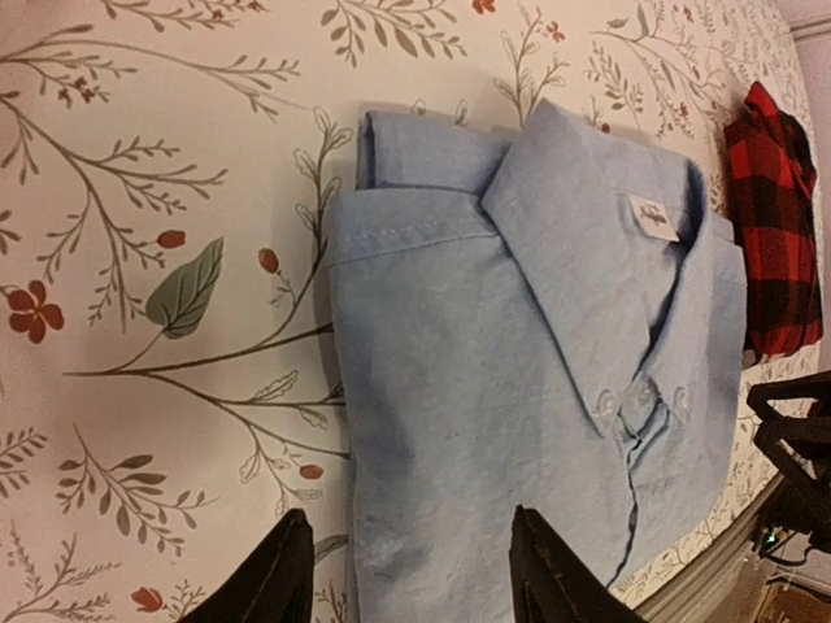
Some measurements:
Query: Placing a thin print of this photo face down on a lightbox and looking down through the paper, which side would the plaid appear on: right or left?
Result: left
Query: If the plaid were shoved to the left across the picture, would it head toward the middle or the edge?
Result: the middle
